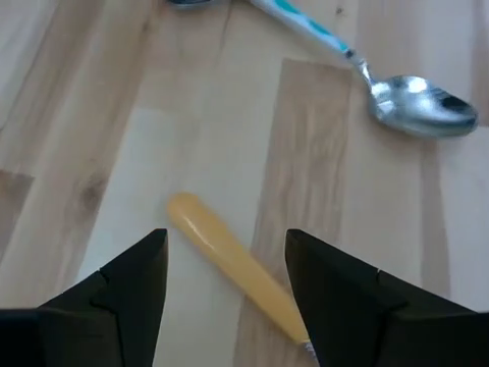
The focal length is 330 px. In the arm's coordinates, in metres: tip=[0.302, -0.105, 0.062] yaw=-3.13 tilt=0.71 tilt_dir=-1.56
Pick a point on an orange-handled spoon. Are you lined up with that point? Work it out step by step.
Orange-handled spoon: at (236, 267)
Where the gripper would land if it went straight down: (217, 268)
Offset right in the image ≈ 0.010 m
Offset up in the image ≈ 0.001 m
Image right, in the arm's axes = (cos(yaw), sin(yaw)) = (cos(-3.13), sin(-3.13)) = (-1.000, -0.012)
Image up, in the arm's axes = (-sin(yaw), cos(yaw)) = (0.012, -1.000)
Move = offset right * image right + offset up * image up = 0.010 * (-1.000, -0.012) + 0.001 * (0.012, -1.000) = (-0.010, -0.001) m
Target = tip + move = (0.302, -0.105) + (-0.010, -0.001) = (0.292, -0.106) m
Distance to move = sqrt((-0.010)^2 + (-0.001)^2) = 0.010 m
Lined up (within 0.02 m)? 0.010 < 0.02, so yes
